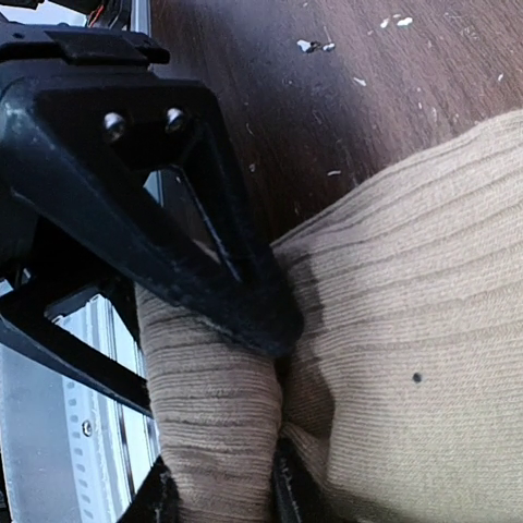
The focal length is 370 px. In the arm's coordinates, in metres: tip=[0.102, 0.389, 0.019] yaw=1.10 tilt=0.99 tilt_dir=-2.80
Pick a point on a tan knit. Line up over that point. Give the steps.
Tan knit: at (429, 277)
Where the gripper would land: (262, 447)
Error right in the image ≈ 0.051 m
Error up in the image ≈ 0.045 m
Image right, in the arm's axes = (cos(yaw), sin(yaw)) = (cos(1.10), sin(1.10)) = (0.454, 0.891)
Image up, in the arm's axes = (-sin(yaw), cos(yaw)) = (-0.891, 0.454)
Move = error right * image right + error up * image up = 0.051 * (0.454, 0.891) + 0.045 * (-0.891, 0.454) = (-0.017, 0.066) m
New position = tip + move = (0.102, 0.389) + (-0.017, 0.066) = (0.085, 0.455) m
Distance to move = sqrt((-0.017)^2 + 0.066^2) = 0.068 m
Already lined up (within 0.02 m)? 0.068 >= 0.02, so no
